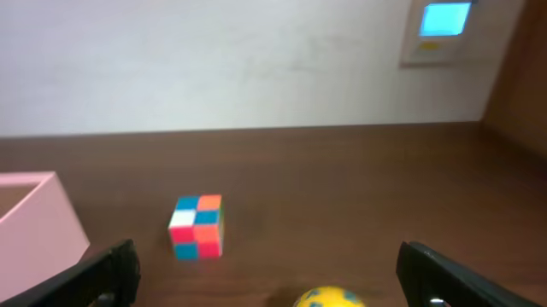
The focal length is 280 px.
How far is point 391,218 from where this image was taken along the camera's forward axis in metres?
0.365

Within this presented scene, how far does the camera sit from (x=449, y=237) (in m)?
0.336

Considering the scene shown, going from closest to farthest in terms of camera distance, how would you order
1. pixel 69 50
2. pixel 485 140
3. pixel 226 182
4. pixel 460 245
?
1. pixel 460 245
2. pixel 226 182
3. pixel 69 50
4. pixel 485 140

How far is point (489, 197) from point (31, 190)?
574 mm

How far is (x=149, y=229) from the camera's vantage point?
13.78 inches

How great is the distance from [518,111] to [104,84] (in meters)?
0.858

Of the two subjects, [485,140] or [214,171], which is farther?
[485,140]

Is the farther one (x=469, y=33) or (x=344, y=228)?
(x=469, y=33)

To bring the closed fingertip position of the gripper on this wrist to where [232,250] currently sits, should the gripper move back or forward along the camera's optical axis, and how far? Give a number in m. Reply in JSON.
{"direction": "forward", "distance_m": 0.227}

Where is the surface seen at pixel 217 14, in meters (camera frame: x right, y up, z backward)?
(-0.100, 0.260, -0.518)

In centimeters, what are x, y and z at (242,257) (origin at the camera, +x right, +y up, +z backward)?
(-3.2, -11.9, -31.3)

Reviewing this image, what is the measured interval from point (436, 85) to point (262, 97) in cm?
38.6

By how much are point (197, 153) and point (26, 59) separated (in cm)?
38.1

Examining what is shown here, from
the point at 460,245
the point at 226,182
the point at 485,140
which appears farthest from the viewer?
the point at 485,140

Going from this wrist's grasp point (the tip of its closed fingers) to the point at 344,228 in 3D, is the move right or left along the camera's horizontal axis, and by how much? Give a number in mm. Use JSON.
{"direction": "right", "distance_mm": 93}

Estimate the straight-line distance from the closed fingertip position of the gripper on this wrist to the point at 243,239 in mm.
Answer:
254

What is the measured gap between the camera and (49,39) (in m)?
0.519

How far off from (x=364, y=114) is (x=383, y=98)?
0.053 m

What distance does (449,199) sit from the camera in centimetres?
40.0

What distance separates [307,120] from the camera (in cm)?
62.9

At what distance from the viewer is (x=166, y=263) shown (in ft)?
0.998

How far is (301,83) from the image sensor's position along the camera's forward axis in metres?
0.588

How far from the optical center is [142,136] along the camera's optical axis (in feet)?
1.919

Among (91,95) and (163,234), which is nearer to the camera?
(163,234)

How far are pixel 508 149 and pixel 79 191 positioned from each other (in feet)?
2.506

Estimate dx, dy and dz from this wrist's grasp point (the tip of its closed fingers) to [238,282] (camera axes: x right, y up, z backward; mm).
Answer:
(-34, -99, -189)

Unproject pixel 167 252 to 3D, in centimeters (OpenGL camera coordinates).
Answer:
(-12.0, -11.6, -31.9)
